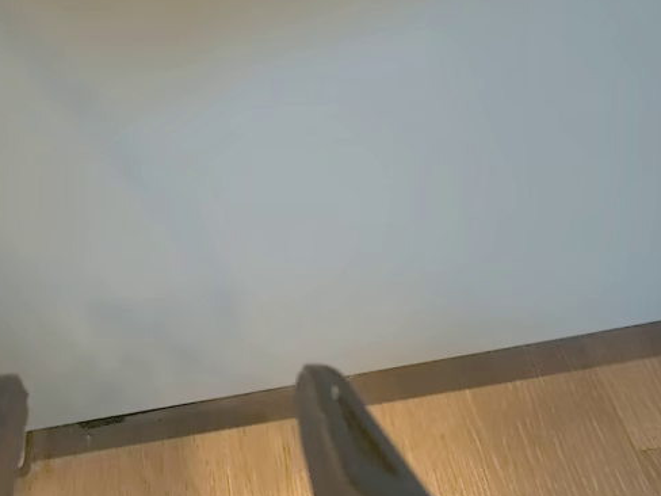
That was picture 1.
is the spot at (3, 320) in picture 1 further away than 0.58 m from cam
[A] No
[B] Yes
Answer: [A] No
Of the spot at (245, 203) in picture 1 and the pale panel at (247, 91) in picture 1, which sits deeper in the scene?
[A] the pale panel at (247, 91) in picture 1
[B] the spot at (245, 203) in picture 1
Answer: [B] the spot at (245, 203) in picture 1
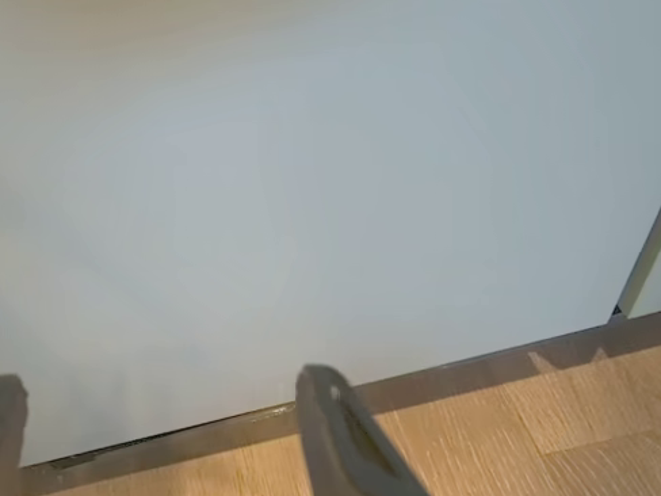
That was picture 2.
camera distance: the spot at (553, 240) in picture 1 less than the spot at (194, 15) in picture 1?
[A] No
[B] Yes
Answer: [A] No
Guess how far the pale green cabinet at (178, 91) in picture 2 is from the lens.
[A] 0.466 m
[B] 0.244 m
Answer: [B] 0.244 m
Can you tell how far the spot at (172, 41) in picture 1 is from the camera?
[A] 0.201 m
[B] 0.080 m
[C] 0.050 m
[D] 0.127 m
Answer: [A] 0.201 m
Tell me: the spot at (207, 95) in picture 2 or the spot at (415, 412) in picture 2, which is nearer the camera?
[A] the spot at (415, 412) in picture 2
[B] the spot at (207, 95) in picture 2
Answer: [B] the spot at (207, 95) in picture 2
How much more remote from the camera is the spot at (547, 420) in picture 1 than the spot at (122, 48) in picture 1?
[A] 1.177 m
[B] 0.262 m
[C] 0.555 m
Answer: [B] 0.262 m
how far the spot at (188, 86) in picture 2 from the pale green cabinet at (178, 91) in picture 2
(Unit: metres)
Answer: 0.004 m
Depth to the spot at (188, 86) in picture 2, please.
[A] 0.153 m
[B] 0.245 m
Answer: [B] 0.245 m
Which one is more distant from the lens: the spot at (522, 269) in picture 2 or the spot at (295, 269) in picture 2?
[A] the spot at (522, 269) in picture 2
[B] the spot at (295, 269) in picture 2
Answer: [A] the spot at (522, 269) in picture 2
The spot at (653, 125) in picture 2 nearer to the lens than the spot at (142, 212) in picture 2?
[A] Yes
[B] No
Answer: [B] No
